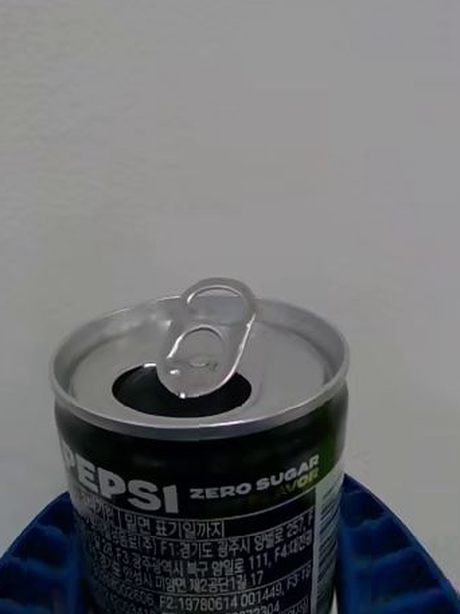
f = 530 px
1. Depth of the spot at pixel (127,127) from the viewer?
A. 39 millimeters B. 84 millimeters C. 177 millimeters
C
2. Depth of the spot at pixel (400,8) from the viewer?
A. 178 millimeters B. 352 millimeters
A
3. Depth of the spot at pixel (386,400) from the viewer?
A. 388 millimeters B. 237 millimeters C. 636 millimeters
B
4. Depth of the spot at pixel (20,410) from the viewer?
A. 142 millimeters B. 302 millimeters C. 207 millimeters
C
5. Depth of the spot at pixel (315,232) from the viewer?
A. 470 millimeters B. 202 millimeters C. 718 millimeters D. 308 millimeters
B
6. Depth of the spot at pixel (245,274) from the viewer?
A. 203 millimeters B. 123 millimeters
A
